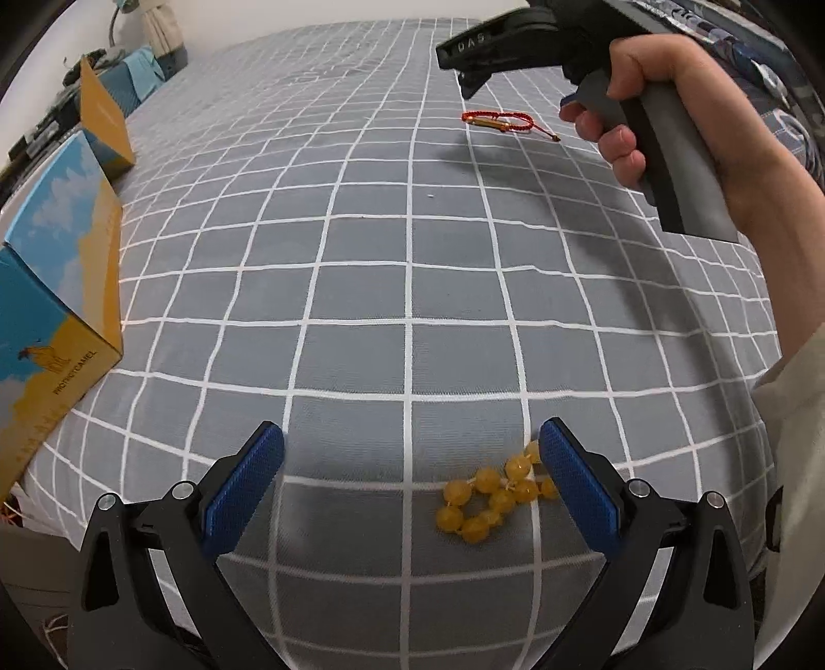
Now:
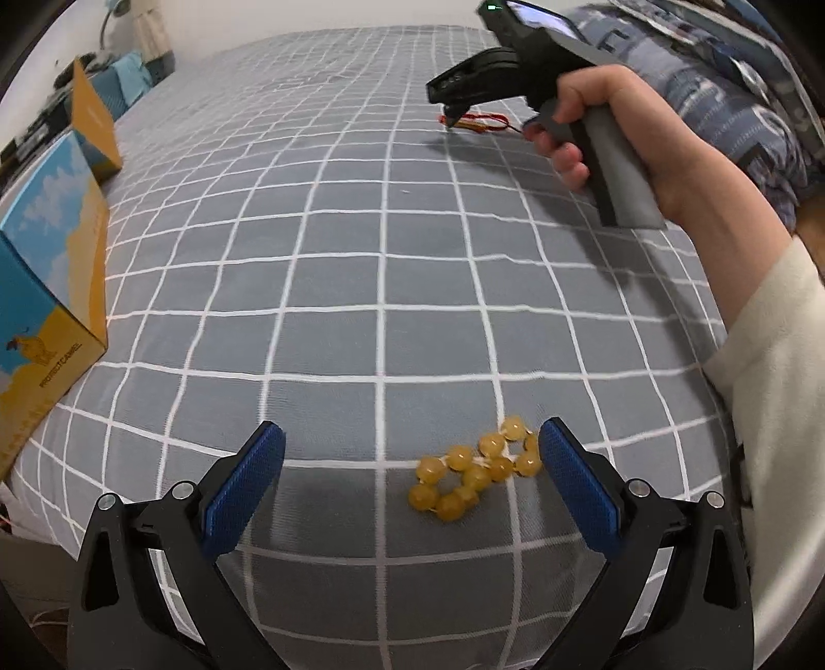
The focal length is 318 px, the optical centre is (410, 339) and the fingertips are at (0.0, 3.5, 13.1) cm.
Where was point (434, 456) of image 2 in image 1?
[462, 478]
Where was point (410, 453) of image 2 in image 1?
[437, 475]
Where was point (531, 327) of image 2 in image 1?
[560, 343]
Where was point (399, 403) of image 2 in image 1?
[426, 422]
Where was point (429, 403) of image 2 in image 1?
[456, 423]
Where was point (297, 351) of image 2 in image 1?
[320, 366]
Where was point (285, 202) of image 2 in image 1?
[306, 204]
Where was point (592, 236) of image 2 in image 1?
[620, 246]
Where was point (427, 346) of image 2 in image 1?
[455, 363]
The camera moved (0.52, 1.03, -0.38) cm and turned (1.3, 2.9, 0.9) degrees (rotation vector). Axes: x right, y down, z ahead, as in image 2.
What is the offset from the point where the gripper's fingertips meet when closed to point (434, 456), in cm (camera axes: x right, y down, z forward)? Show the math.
Match in image 1: (462, 478)
Lens distortion: too large to triangulate
Depth by eye ≈ 11.4 cm
Right of the camera ≈ 0.9 cm
Down from the camera ≈ 4.4 cm
Offset = (right, down, depth) − fingertips = (0.9, 4.4, 11.4) − (0.0, 3.5, 13.1) = (0.9, 0.9, -1.7) cm
Between the fingers? yes
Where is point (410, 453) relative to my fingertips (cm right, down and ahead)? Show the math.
Match in image 1: (437, 475)
Lens distortion: too large to triangulate
Depth by eye ≈ 11.4 cm
Right of the camera ≈ 0.0 cm
Down from the camera ≈ 4.3 cm
Offset = (right, down, depth) − fingertips = (0.0, 4.3, 11.4) − (0.0, 3.5, 13.1) = (0.0, 0.8, -1.7) cm
Between the fingers? yes
